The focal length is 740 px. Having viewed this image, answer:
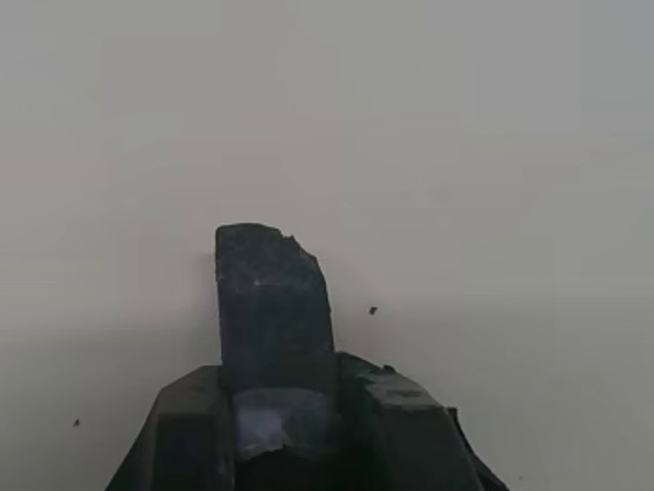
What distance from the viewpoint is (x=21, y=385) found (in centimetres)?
9.6

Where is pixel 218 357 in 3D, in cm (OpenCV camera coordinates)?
(-1.5, 1.6, 10.3)

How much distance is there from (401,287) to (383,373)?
0.03 m

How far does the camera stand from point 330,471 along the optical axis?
3.19 inches

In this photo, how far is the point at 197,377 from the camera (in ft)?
0.29

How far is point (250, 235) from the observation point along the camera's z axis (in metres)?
0.11

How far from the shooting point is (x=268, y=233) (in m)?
0.11

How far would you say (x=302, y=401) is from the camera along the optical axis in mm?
83

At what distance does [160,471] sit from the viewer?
0.220ft

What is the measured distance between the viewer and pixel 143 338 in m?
0.10

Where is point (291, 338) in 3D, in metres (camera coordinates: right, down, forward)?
(-0.004, 0.012, 0.092)

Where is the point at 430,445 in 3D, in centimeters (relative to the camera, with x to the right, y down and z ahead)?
(1.0, 1.9, 7.2)

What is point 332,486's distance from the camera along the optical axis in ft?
0.27
